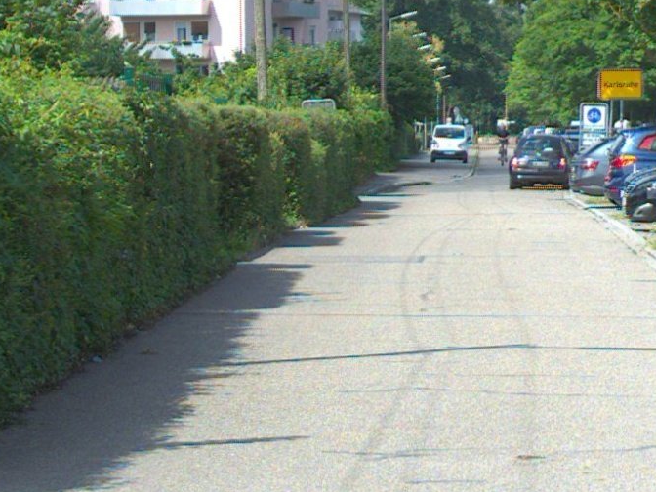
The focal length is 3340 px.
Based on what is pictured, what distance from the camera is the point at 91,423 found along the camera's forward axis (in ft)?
58.4

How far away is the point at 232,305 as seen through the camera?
28.5 meters

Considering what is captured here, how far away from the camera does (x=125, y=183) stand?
23.2m

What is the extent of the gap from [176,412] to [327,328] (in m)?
7.23

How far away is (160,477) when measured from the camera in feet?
49.4

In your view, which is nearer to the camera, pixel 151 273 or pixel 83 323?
pixel 83 323

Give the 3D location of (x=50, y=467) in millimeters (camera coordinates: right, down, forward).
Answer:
(-1279, 1011, 15541)

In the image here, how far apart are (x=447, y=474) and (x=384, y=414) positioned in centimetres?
322

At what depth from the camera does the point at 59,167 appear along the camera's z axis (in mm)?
19658

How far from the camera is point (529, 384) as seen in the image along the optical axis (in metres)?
20.7

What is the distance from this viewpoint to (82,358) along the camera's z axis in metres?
20.5

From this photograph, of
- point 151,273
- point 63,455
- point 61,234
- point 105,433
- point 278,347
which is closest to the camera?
point 63,455

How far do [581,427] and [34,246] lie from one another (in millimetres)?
3497

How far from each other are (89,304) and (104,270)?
0.76m

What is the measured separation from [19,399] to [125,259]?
5.55m

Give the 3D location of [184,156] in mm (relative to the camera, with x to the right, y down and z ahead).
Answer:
(-1212, -747, 28287)

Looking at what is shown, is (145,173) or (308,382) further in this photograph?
(145,173)

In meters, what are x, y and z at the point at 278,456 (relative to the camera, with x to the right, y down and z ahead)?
(-0.23, 1.00, 16.08)

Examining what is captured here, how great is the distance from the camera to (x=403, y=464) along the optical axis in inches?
620

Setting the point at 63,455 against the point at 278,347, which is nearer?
the point at 63,455

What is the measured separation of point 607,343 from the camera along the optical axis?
960 inches

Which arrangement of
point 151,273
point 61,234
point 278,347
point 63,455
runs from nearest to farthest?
1. point 63,455
2. point 61,234
3. point 278,347
4. point 151,273

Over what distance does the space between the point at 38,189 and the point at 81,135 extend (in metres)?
1.26
